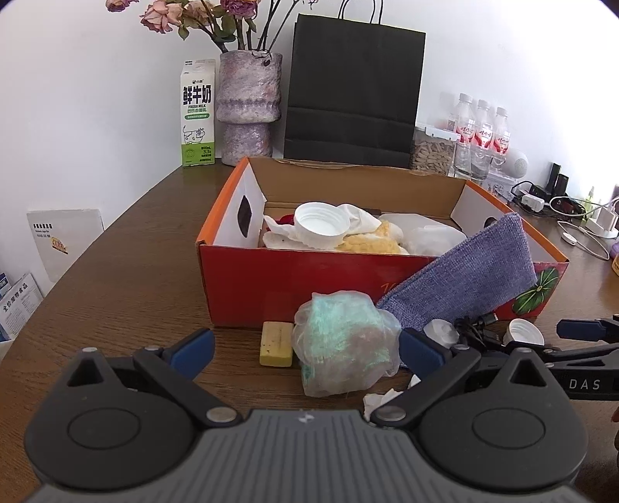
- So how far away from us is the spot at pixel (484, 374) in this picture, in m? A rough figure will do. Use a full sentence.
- The camera sees the spot at pixel (484, 374) at a depth of 0.08 metres.
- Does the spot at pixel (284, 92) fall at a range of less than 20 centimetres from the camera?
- no
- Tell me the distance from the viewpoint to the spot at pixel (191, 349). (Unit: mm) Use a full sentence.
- The spot at pixel (191, 349) lies at roughly 108 millimetres from the camera.
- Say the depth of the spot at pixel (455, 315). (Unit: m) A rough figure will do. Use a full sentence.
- The range from the camera to the spot at pixel (455, 315) is 0.20 metres.
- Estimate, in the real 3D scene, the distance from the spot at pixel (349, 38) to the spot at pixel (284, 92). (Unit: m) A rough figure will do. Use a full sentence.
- Between the spot at pixel (349, 38) and the spot at pixel (284, 92), the distance is 0.18 metres.
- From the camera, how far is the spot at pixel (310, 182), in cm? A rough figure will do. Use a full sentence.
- The spot at pixel (310, 182) has a depth from the camera of 37 centimetres.
